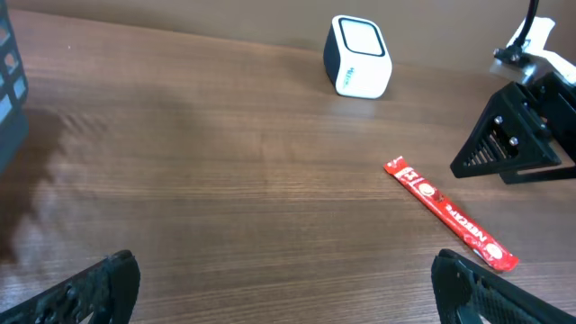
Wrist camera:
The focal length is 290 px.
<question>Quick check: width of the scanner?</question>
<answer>Probably around 11.0 cm.</answer>
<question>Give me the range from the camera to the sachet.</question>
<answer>30.6 cm.</answer>
